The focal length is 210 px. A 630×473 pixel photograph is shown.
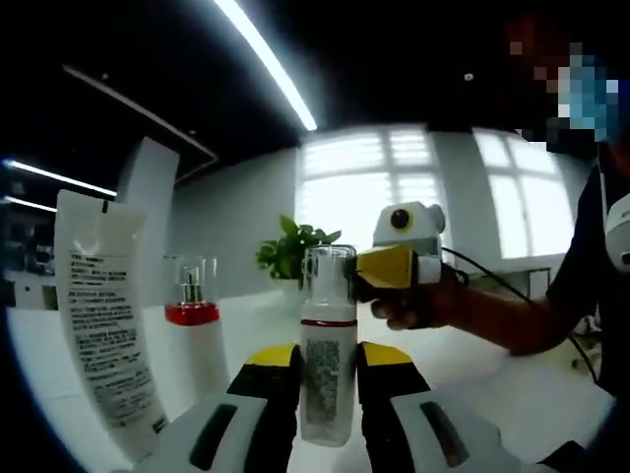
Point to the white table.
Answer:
(482, 383)

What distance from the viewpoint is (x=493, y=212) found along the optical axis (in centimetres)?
180.3

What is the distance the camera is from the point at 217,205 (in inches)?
109.37

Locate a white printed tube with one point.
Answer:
(103, 326)

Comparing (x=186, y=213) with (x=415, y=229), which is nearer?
(x=415, y=229)

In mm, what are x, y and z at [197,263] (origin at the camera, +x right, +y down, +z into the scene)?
(-92, 10, 130)

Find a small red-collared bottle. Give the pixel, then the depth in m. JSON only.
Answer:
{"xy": [193, 304], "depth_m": 0.120}

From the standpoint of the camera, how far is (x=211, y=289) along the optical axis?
138 millimetres

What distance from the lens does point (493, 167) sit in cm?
183.1

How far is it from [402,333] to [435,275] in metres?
0.36

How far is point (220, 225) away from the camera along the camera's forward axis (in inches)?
106.18

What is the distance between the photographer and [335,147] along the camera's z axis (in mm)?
2456

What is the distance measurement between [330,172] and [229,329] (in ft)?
7.48

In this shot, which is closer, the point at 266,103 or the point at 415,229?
the point at 415,229

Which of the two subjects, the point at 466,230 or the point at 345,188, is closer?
the point at 466,230

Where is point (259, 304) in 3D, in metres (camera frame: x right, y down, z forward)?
(-0.321, 0.267, 0.961)

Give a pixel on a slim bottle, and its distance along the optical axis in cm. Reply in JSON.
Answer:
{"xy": [328, 378], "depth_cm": 8.9}

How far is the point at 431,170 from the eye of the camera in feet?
6.86

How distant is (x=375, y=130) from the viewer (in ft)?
7.64

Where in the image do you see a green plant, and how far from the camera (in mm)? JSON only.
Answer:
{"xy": [295, 252], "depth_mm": 746}

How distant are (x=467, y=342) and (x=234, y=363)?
0.43 metres

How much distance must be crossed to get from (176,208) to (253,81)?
2.69m
